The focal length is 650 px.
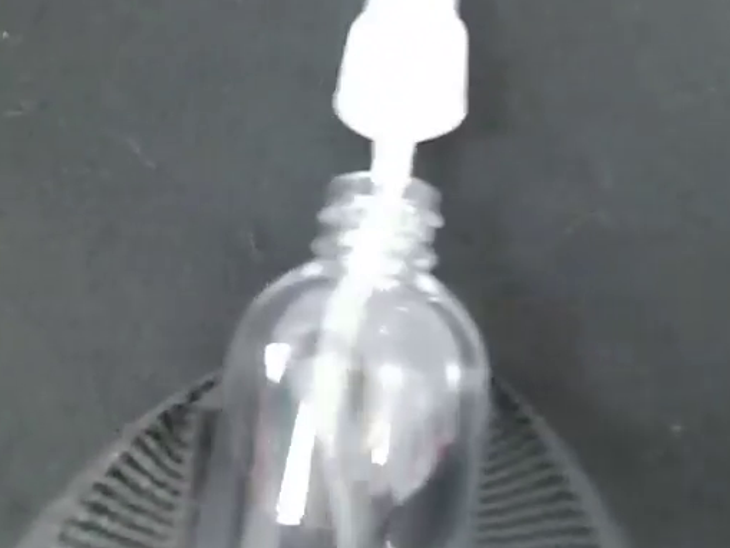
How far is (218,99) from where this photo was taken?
139mm

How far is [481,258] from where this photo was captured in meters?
0.14

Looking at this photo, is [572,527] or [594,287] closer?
[572,527]

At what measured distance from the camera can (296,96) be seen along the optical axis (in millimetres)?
140

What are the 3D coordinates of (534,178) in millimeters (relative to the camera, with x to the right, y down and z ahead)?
(36, -20, 141)

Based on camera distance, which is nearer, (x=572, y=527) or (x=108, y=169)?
(x=572, y=527)

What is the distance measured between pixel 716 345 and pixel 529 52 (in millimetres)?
72

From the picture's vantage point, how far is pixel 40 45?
137 millimetres

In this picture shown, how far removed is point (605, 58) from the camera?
5.75 inches

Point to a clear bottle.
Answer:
(359, 520)

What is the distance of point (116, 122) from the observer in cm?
13.6

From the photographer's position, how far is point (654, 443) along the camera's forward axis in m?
0.13

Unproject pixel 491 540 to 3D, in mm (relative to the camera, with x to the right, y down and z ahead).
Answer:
(17, 36, 89)

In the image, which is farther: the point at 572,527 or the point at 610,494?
the point at 610,494

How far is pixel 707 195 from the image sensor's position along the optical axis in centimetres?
14.2

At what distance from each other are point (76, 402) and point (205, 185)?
51 mm

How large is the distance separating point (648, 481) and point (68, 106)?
141 mm

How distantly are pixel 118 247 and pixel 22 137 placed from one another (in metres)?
0.03
